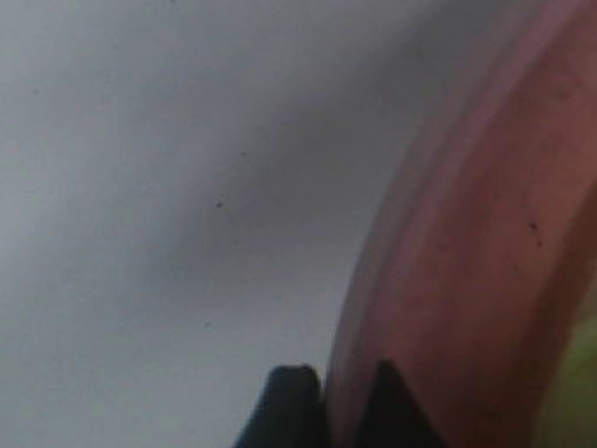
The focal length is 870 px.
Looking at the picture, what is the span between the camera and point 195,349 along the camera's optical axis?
0.236 metres

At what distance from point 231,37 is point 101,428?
10.9cm

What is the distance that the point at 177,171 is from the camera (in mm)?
222

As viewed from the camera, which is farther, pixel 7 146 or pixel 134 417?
pixel 134 417

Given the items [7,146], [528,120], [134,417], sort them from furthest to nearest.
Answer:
1. [134,417]
2. [7,146]
3. [528,120]

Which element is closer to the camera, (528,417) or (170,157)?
(528,417)

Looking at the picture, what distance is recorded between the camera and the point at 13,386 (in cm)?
22.5

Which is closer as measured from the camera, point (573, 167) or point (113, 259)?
point (573, 167)

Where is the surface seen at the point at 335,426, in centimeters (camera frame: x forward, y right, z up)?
(10.4, 0.4, -2.4)

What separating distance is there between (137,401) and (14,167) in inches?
2.79

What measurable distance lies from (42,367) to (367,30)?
12.1 centimetres

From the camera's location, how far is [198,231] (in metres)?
0.228

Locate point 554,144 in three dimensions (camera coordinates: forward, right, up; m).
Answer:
(0.122, 0.037, 0.011)

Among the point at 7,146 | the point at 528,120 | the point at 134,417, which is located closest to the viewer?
the point at 528,120

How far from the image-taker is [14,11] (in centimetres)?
20.1

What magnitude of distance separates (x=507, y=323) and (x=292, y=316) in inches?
4.71

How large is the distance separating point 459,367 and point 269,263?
4.50 inches

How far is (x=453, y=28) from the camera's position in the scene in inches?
9.18

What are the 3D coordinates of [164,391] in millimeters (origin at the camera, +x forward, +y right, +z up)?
(237, -36, -45)

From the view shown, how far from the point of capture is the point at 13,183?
0.693ft

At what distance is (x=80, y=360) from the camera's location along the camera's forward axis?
0.749ft

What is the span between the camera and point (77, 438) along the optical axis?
0.234 m

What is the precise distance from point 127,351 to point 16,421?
0.106ft
